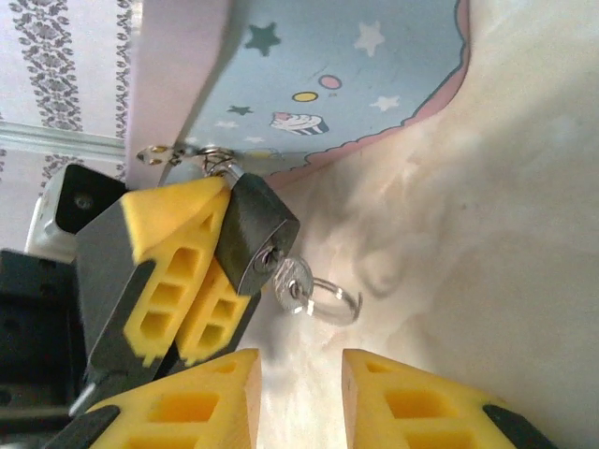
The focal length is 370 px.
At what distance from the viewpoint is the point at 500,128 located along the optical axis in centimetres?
8.0

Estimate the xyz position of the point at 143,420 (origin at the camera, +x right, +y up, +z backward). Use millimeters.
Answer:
(-26, -32, -60)

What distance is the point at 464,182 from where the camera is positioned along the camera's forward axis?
3.45 inches

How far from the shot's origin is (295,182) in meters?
0.18

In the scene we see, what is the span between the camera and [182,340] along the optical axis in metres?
0.13

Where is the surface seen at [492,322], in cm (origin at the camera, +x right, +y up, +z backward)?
(4.2, -2.0, -7.9)

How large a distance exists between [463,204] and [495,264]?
0.64 inches

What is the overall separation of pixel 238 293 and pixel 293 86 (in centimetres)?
6.6

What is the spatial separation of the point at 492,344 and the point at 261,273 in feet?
0.22

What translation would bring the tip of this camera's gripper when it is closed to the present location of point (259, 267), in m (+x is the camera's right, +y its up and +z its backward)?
(-0.013, 0.023, -0.023)

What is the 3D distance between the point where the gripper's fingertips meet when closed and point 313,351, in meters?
0.06

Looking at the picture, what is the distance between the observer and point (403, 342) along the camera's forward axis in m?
0.10

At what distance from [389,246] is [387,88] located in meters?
0.05

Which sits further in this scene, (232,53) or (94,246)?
(94,246)

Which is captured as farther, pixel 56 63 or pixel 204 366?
pixel 56 63

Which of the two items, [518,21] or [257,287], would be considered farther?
[257,287]

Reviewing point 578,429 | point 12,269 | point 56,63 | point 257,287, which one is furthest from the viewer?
point 56,63

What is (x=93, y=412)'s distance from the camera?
0.06 meters

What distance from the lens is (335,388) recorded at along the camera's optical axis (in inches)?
5.25

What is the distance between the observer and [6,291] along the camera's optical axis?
0.14m

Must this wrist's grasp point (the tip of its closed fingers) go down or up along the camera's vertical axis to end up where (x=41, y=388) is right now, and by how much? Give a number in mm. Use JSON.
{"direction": "down", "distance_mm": 18}

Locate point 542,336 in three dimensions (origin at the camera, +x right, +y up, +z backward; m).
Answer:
(0.046, -0.020, -0.069)

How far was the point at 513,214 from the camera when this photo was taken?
76 millimetres

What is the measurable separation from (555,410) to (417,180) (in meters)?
0.06

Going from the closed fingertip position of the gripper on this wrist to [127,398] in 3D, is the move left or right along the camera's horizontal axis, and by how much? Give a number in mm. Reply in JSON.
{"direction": "left", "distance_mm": 32}

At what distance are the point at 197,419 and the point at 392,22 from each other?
8.8 cm

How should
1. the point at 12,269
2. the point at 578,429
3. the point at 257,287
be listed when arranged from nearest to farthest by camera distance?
the point at 578,429 → the point at 257,287 → the point at 12,269
